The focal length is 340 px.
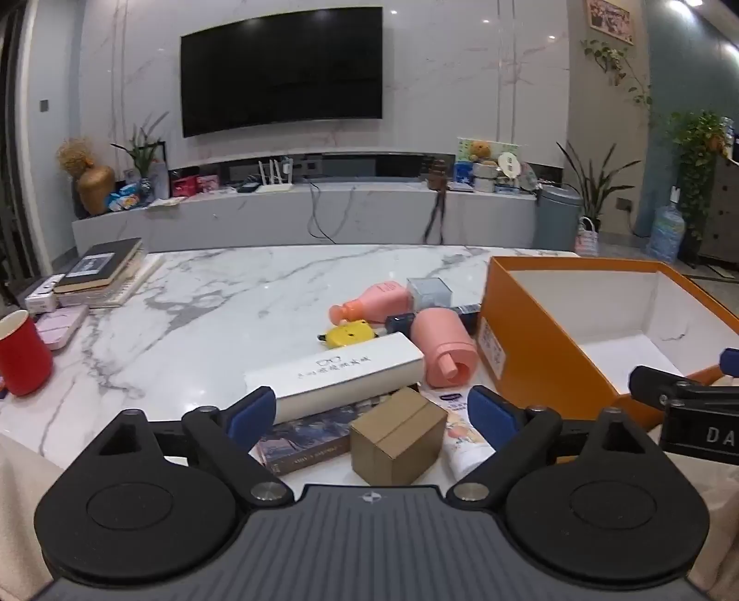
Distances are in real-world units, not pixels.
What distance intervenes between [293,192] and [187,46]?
48.13 inches

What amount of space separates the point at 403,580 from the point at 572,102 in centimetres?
245.9

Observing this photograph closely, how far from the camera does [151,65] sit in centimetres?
147.9

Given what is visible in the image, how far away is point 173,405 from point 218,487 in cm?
31.4

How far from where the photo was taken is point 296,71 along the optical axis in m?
1.550

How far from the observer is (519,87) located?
64.05 inches

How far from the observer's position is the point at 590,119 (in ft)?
5.480

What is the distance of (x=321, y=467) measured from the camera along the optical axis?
261mm

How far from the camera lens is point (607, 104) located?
160.1 centimetres

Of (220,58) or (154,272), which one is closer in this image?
(154,272)

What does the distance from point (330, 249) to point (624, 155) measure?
2352 mm

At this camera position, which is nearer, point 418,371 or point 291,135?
point 418,371

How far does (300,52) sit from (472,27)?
3.292 feet

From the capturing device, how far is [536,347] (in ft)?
0.837

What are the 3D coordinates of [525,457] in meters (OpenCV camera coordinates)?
(0.036, 0.035, 0.070)

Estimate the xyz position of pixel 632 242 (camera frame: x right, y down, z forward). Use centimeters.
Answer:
(201.5, -50.6, 205.7)

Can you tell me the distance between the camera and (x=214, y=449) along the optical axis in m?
0.072

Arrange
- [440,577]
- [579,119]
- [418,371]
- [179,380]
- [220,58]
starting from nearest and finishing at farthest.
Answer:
[440,577], [418,371], [179,380], [220,58], [579,119]

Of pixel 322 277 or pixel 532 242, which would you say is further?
pixel 532 242

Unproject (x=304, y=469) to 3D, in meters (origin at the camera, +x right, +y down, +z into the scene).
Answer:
(-0.054, 0.131, 0.258)

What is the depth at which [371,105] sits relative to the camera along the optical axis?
65.43 inches

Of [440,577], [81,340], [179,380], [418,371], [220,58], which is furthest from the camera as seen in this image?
[220,58]

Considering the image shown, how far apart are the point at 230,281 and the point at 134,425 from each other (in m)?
0.523
